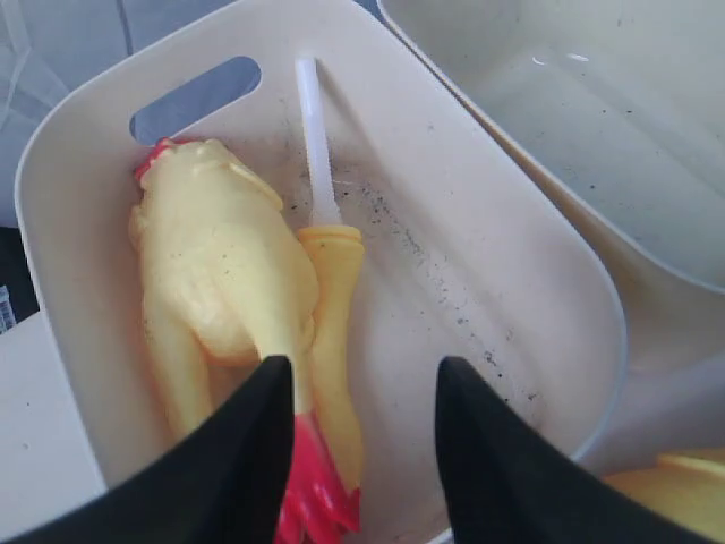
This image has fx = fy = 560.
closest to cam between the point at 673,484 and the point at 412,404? The point at 673,484
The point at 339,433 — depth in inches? Roughly 9.7 inches
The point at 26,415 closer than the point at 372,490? No
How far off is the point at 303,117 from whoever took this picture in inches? Roughly 12.8 inches
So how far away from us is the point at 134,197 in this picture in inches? Roughly 12.2 inches
